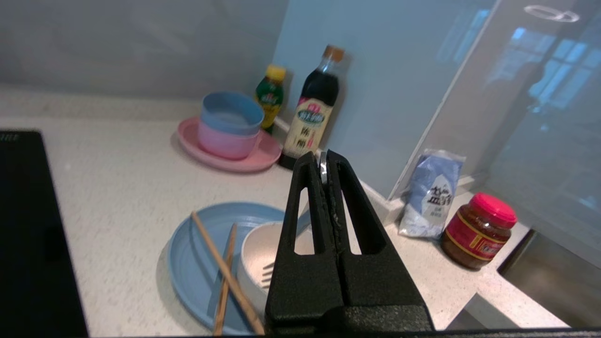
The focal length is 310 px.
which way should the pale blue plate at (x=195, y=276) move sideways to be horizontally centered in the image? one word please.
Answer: Right.
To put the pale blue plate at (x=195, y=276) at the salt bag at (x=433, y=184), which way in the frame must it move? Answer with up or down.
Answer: Up.
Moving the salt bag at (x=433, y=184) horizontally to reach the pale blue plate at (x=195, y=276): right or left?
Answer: Left.
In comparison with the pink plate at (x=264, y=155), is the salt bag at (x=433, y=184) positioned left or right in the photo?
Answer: Right.
